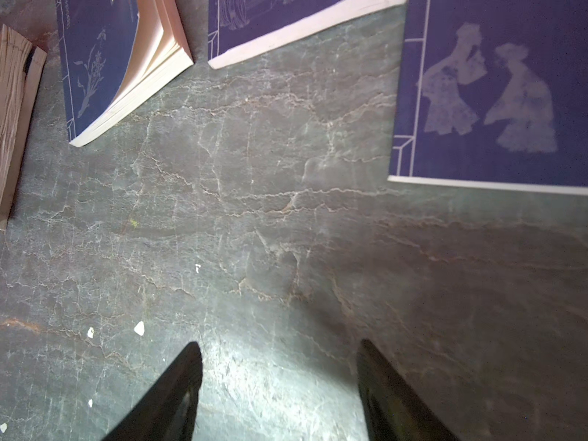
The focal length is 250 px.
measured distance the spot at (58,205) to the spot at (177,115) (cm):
14.1
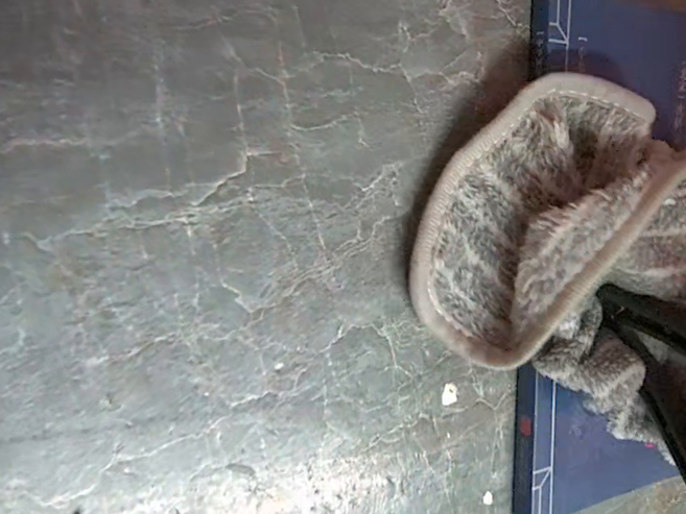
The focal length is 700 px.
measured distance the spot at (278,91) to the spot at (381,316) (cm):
7.6
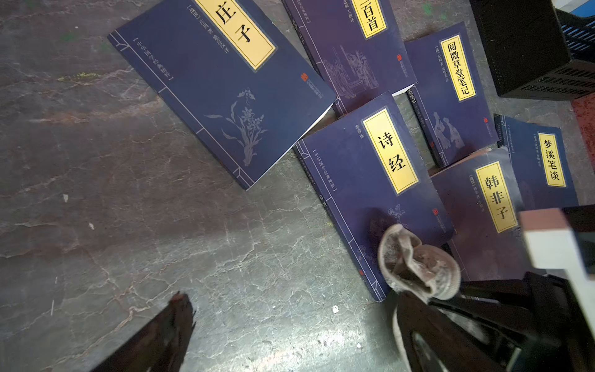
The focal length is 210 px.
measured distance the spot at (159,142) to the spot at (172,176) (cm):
3.4
